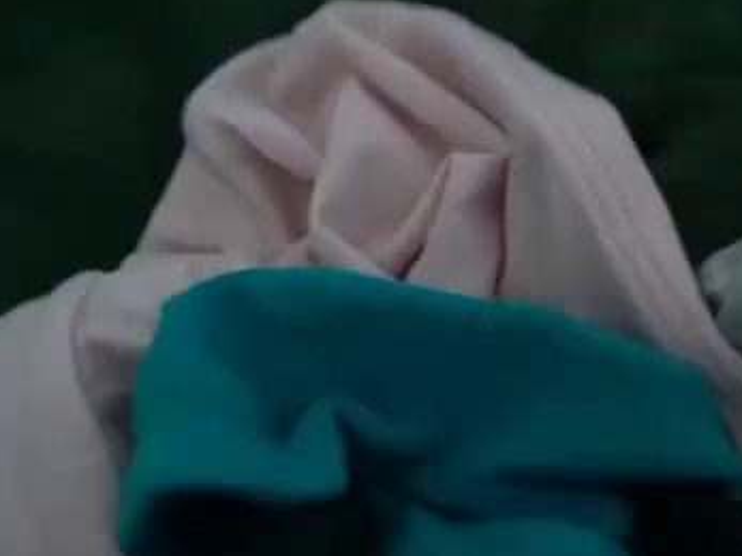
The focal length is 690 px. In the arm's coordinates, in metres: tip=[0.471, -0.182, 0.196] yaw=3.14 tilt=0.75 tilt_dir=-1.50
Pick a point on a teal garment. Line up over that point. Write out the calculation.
Teal garment: at (396, 524)
Going straight down, the gripper lands at: (497, 492)
Gap right in the image ~ -0.014 m
Gap up in the image ~ -0.007 m
Image right, in the arm's axes = (cos(yaw), sin(yaw)) = (cos(3.14), sin(3.14)) = (-1.000, 0.002)
Image up, in the arm's axes = (-sin(yaw), cos(yaw)) = (-0.002, -1.000)
Move = gap right * image right + gap up * image up = -0.014 * (-1.000, 0.002) + (-0.007) * (-0.002, -1.000) = (0.014, 0.007) m
New position = tip + move = (0.471, -0.182) + (0.014, 0.007) = (0.485, -0.175) m
Length of the move = sqrt(0.014**2 + 0.007**2) = 0.016 m
Lined up before moving (within 0.02 m)? 0.016 < 0.02, so yes
